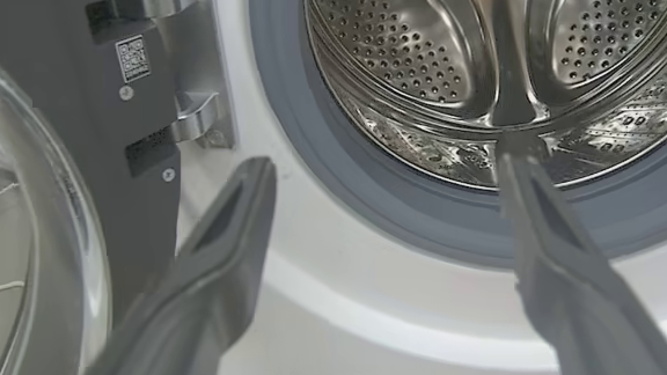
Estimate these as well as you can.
Operator: The spot at pixel (155,234) or the spot at pixel (574,20): which one is nearer the camera? Answer in a sentence.
Robot: Of the spot at pixel (155,234) and the spot at pixel (574,20), nearest the camera position is the spot at pixel (155,234).
Operator: Not the pixel distance, the real one: how far is the spot at pixel (408,93) from the spot at pixel (574,20) in cm? No need to be exact. Answer in a sentence.
Robot: Between the spot at pixel (408,93) and the spot at pixel (574,20), the distance is 23 cm.
Operator: Depth to the spot at pixel (559,21), please. [cm] No need to be exact. Tell me briefly.
Robot: The spot at pixel (559,21) sits 67 cm from the camera.
Operator: Guess how far the spot at pixel (618,163) is from the lens. [cm] No need to be exact. Answer in a sentence.
Robot: The spot at pixel (618,163) lies at roughly 43 cm from the camera.
Operator: the depth at the spot at pixel (408,93) in cm? No need to be exact. Answer in a sentence.
Robot: The camera is separated from the spot at pixel (408,93) by 76 cm.
Operator: Depth of the spot at pixel (72,189) from the viewer in cm? No need to be exact. Answer in a sentence.
Robot: The distance between the lens and the spot at pixel (72,189) is 20 cm.
Operator: How much distance separates the camera from the spot at pixel (139,186) in cm? No need to be exact. Answer in a sentence.
Robot: The camera depth at the spot at pixel (139,186) is 32 cm.
Operator: How distant is the spot at pixel (559,21) from the spot at pixel (155,234) in cm? No need to be exact. Answer in a sentence.
Robot: In the real scene, the spot at pixel (155,234) and the spot at pixel (559,21) are separated by 55 cm, point to point.
